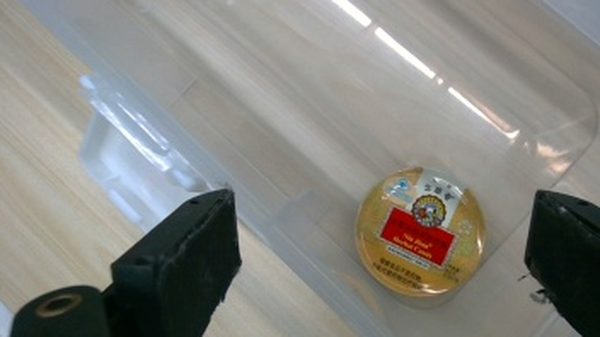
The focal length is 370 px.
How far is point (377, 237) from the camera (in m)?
0.196
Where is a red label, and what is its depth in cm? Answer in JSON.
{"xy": [421, 232], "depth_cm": 19.5}
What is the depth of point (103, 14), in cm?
24.8
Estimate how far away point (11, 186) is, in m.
0.238
